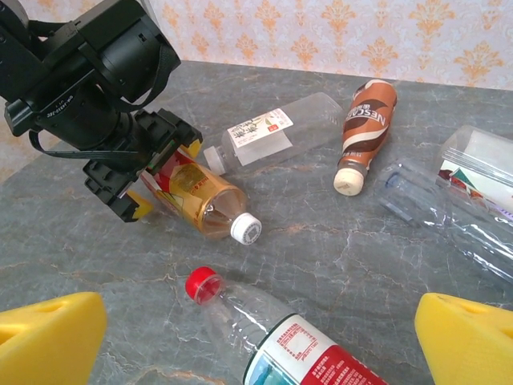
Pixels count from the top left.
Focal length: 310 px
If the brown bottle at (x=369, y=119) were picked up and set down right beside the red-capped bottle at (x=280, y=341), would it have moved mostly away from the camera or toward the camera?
toward the camera
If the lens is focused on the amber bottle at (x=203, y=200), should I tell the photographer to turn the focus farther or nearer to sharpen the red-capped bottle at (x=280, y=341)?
nearer
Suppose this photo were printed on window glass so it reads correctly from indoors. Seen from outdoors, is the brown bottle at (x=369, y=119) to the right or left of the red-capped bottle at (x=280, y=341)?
left
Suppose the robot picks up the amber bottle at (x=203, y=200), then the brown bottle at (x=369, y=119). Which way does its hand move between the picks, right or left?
right
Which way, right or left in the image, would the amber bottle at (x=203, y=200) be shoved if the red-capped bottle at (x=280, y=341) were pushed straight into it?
left
